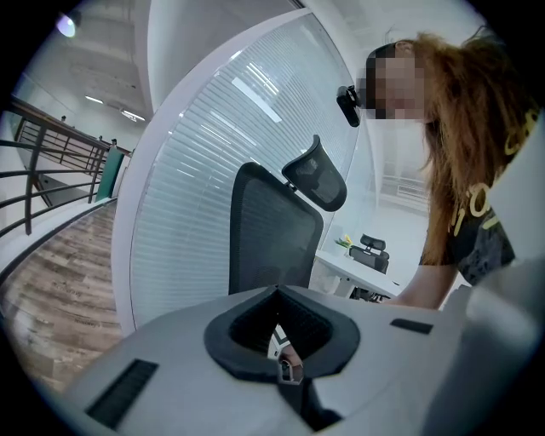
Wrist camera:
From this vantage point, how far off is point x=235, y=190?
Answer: 28.6 cm
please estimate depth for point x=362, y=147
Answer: 115.2 cm
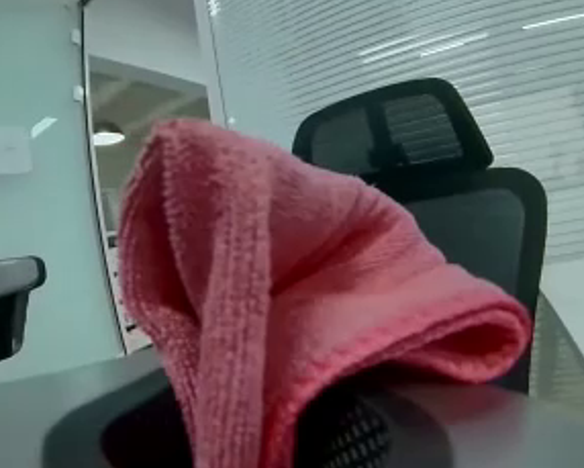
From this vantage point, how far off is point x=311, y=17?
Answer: 70.0 cm
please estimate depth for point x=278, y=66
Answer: 77.0 cm
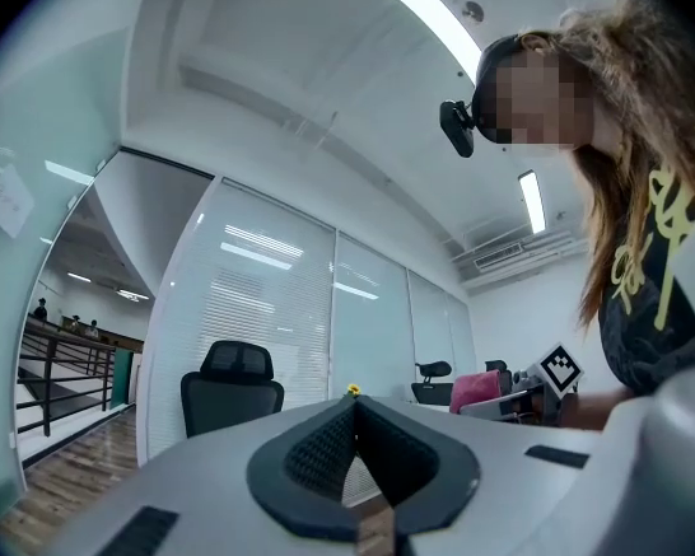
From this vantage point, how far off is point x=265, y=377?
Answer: 87.1 cm
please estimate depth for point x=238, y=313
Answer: 106.2 cm
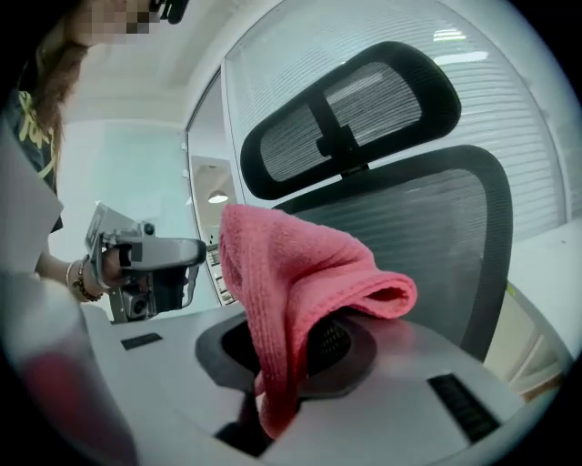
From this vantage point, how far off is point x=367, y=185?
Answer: 23.2 cm
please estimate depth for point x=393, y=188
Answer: 20.4 cm
